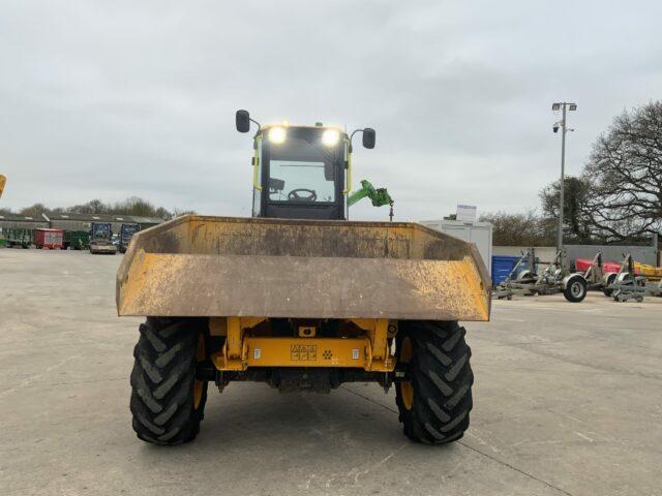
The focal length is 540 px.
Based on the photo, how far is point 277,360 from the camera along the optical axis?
3.63 meters

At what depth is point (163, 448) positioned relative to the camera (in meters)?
3.80

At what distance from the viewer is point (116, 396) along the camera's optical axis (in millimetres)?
5262

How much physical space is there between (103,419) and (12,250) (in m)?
56.5

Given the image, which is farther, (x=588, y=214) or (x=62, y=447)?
(x=588, y=214)

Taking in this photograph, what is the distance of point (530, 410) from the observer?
5078 mm

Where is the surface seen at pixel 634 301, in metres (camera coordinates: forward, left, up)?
(18.34, -10.33, -1.81)

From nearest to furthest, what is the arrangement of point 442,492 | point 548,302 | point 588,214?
1. point 442,492
2. point 548,302
3. point 588,214

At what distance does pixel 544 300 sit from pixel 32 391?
16242mm

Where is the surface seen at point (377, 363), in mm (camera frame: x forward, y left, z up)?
(3678, -314, -787)

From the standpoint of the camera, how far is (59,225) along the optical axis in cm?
7600

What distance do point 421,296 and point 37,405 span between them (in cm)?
379

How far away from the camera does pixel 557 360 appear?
756cm

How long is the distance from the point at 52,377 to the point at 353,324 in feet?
12.9

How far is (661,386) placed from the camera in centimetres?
614

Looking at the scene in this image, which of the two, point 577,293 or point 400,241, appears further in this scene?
point 577,293

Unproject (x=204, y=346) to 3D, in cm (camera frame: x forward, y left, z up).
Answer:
(392, 92, -72)

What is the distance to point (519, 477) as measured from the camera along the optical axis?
3.51 meters

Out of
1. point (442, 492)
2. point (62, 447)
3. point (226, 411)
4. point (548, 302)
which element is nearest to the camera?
point (442, 492)

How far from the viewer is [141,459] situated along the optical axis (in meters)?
3.65

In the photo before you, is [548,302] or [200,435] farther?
[548,302]

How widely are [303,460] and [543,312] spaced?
11428mm

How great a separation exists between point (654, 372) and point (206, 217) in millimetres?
5953
